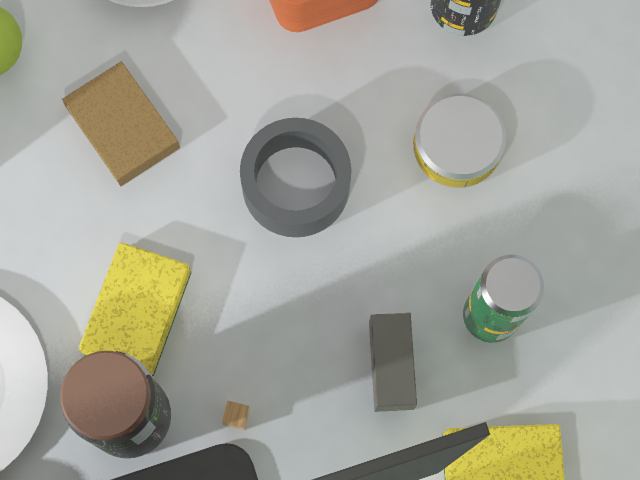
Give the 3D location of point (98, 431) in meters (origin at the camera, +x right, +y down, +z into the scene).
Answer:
(-0.174, 0.151, 1.026)

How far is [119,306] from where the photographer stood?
1181mm

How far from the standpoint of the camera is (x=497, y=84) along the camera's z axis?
49.82 inches

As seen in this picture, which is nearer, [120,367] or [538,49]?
[120,367]

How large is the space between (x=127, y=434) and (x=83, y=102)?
0.350 meters

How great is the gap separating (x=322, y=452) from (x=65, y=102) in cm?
40.7

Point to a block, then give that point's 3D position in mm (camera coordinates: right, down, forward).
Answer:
(392, 362), at (64, 109, 1159)

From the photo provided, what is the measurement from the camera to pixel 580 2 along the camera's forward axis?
1288 mm

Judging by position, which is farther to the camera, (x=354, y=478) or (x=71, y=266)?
(x=71, y=266)

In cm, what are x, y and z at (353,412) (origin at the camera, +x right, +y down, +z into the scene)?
(3.0, 15.7, 118.6)

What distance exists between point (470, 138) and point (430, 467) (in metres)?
0.387

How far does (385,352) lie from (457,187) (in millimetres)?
181

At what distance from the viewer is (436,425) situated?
1.183 meters

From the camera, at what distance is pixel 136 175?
1.235m

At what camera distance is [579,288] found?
1.216 meters

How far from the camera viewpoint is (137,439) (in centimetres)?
106.9

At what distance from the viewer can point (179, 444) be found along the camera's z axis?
117.7 cm

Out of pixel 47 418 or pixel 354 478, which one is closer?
pixel 354 478
